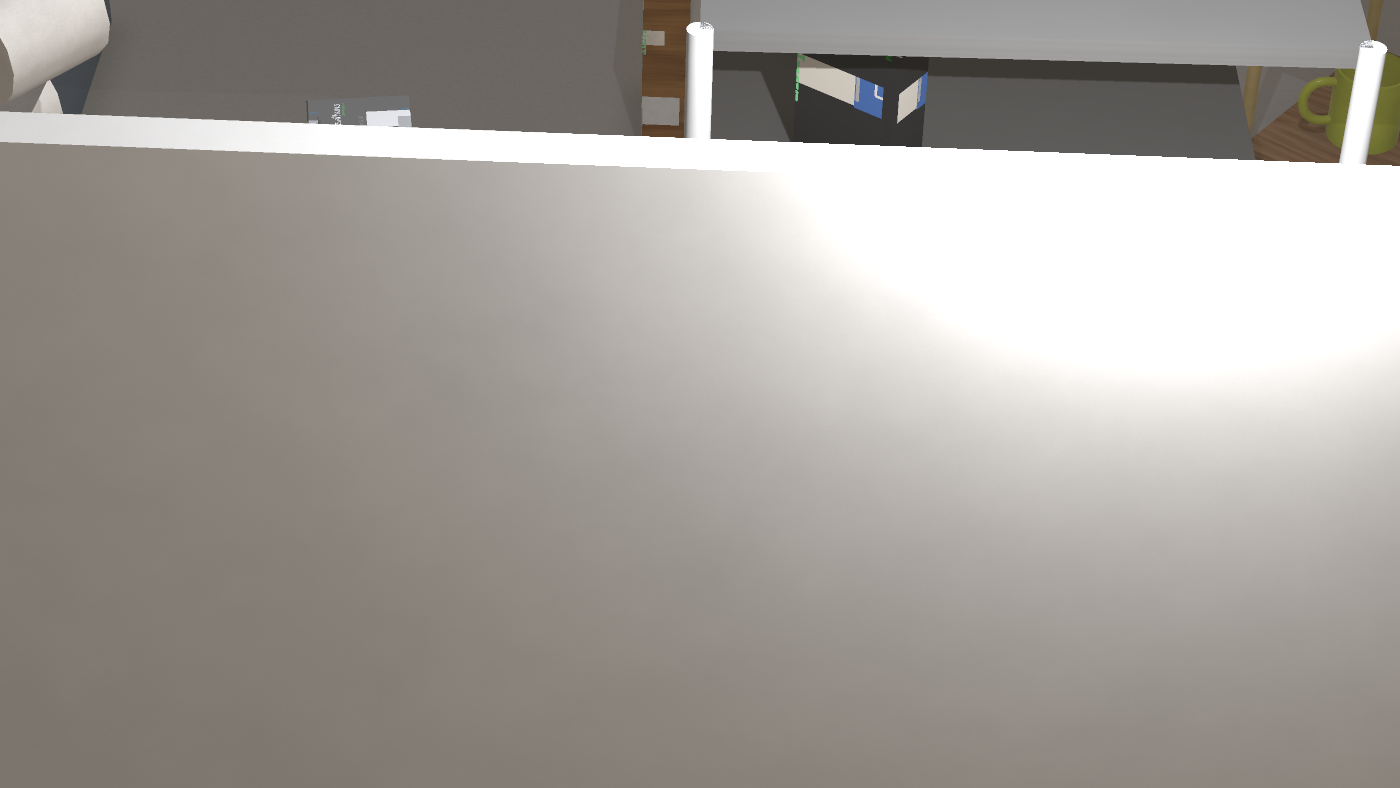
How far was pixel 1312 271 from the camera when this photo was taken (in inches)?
47.67

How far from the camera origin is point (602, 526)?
1302 millimetres

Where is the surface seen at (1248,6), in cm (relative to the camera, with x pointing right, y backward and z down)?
(25.8, -152.4, -18.2)

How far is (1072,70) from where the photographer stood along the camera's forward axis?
1873 millimetres

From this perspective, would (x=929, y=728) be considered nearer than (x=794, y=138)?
Yes

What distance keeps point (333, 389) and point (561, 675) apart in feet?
0.57

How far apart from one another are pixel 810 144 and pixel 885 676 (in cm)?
25.6

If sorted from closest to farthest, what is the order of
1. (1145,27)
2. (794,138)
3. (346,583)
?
1. (346,583)
2. (1145,27)
3. (794,138)

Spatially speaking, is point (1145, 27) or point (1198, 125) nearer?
point (1145, 27)

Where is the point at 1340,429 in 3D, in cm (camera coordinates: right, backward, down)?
(24.8, -125.7, 1.4)

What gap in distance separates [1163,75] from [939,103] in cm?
13.6

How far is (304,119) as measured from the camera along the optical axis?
3417mm

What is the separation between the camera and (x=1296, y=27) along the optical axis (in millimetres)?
1511

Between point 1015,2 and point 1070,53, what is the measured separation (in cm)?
4.0

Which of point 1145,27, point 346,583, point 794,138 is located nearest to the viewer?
point 346,583

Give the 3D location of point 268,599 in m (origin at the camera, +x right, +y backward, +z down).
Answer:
(-0.177, -1.333, 0.084)

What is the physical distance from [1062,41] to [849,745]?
352 mm

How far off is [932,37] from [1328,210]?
34.3 cm

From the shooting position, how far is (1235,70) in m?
1.88

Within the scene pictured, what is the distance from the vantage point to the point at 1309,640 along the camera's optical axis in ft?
4.35

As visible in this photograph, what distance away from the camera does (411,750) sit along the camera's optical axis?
1.38m

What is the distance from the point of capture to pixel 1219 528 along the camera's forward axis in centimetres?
129.1

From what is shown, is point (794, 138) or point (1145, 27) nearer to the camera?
point (1145, 27)
